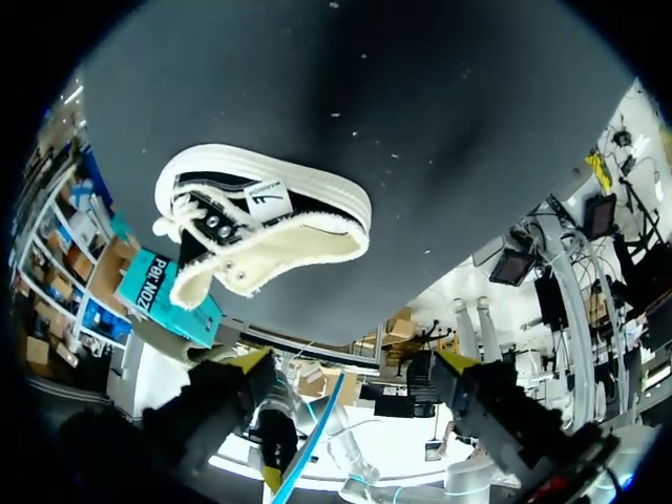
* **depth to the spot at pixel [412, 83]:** 11.1 cm
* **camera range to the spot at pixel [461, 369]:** 7.4 cm
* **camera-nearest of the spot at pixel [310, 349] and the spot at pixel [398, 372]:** the spot at pixel [310, 349]
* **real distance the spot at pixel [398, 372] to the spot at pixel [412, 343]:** 40.5 cm
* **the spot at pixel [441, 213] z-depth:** 21.1 cm
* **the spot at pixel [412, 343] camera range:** 263.3 cm
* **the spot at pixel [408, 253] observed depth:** 27.5 cm
